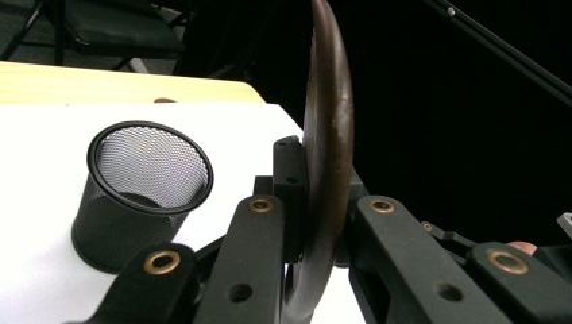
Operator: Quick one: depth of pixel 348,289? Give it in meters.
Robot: 0.378 m
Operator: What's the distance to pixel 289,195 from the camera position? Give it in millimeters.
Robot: 86 mm
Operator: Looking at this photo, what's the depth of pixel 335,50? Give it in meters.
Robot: 0.069 m
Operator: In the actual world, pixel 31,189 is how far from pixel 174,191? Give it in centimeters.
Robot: 12.0 cm
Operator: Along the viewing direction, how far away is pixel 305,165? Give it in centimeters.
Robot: 9.5 cm
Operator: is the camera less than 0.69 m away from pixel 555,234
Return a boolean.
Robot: false
